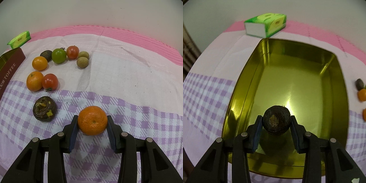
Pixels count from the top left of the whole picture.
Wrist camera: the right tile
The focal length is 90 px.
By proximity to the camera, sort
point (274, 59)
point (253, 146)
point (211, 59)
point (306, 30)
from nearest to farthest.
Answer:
point (253, 146), point (274, 59), point (211, 59), point (306, 30)

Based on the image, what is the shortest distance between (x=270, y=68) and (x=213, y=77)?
0.489 feet

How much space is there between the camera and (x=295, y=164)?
0.105 metres

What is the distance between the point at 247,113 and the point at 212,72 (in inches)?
6.31

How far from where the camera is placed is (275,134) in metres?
0.102

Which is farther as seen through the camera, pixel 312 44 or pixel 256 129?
pixel 312 44

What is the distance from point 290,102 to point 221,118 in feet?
0.445

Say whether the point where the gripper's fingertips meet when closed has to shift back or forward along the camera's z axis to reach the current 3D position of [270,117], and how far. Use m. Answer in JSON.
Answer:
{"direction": "back", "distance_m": 0.024}

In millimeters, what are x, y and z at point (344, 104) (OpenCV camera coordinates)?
(121, 20, 114)

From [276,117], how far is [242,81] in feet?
0.238

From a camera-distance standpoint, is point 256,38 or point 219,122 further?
point 256,38

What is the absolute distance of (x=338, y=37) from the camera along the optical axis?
279 millimetres

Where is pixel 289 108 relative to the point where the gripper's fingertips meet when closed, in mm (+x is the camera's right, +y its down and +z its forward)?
(24, -11, 19)

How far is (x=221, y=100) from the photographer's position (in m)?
0.155

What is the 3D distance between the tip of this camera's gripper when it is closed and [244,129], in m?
0.058

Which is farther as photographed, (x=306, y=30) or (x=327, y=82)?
(x=306, y=30)

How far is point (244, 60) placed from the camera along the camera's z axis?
0.656ft

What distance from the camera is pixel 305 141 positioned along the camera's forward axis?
68mm

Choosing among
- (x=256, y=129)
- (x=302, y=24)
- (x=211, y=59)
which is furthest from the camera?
(x=302, y=24)

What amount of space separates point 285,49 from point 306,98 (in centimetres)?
11.8

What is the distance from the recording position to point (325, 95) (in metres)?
0.157

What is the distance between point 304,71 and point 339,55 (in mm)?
186

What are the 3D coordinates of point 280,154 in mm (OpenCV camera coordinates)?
(9, 103, 114)

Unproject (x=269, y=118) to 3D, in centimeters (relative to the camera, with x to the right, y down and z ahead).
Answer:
(-0.6, 3.4, 10.4)

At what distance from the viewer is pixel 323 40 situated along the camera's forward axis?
0.249m

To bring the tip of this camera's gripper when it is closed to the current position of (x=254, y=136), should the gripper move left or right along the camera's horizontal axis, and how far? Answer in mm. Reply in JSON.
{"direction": "left", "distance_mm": 22}

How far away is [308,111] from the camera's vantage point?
14.4cm
